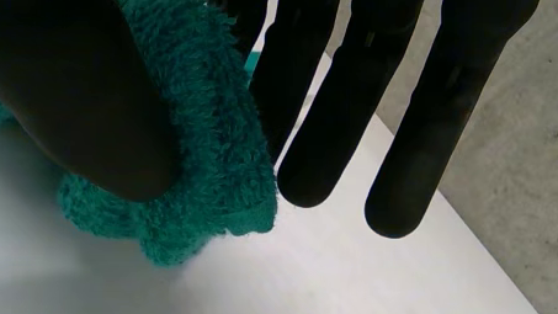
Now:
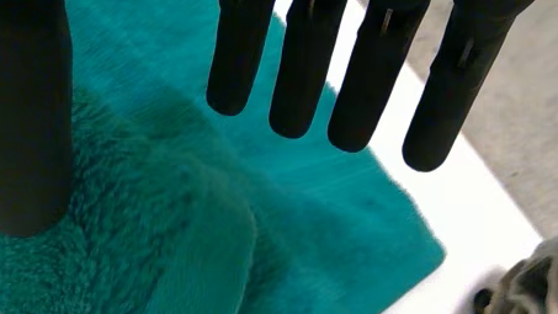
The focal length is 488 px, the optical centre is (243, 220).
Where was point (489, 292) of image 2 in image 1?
out of view
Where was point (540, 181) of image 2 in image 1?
out of view
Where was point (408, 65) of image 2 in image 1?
[517, 289]
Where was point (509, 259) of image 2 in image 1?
out of view
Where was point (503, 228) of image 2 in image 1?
out of view
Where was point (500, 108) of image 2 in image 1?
out of view
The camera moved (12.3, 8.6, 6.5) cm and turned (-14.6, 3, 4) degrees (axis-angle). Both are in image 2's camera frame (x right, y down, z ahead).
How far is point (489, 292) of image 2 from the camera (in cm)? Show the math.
Match in image 1: out of view, so can't triangulate
Estimated depth: about 31.7 cm
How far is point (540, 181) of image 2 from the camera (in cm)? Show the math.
Match in image 1: out of view, so can't triangulate
Estimated depth: about 52.4 cm
